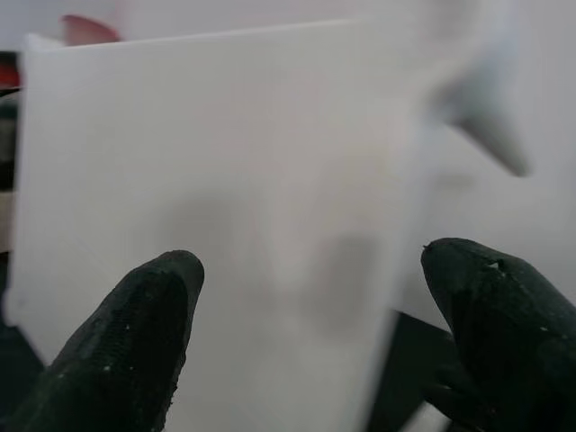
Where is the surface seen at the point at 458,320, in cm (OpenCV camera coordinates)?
(3.8, 2.4, 8.5)

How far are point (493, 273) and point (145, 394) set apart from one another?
7.0cm

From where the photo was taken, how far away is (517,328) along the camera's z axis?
66 mm

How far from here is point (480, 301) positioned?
0.07m

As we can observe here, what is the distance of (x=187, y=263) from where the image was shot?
9.1 cm

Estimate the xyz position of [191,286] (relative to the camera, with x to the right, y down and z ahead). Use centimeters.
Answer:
(-2.5, 1.7, 8.9)

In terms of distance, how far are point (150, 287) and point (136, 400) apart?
0.80 inches

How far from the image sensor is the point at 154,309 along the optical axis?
0.07 metres

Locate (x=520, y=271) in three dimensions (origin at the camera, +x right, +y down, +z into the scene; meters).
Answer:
(0.043, 0.011, 0.071)

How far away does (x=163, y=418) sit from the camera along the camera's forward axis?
7.7cm

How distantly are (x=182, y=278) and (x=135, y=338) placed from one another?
21mm

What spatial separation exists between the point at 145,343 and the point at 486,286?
0.217ft

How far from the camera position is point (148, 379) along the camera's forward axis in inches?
2.65

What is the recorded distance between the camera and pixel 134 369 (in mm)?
64

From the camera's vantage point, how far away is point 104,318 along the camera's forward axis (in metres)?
0.07

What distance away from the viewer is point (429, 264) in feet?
0.32
